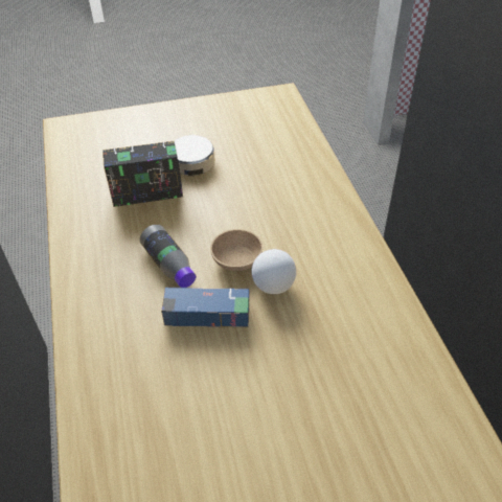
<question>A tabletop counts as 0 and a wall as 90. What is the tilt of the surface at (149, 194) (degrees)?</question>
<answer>Roughly 90°.</answer>
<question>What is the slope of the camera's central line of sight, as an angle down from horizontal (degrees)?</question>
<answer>Roughly 46°.</answer>
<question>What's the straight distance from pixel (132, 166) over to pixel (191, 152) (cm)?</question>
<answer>Roughly 14 cm.</answer>
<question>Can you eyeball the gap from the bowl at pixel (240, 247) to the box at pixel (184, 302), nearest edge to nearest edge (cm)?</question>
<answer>Roughly 5 cm.</answer>
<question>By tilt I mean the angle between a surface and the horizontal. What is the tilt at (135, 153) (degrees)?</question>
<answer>Roughly 0°.</answer>
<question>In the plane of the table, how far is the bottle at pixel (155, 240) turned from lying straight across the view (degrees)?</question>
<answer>Roughly 56°.</answer>
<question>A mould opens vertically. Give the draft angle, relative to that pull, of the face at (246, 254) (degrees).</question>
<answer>Roughly 89°.</answer>
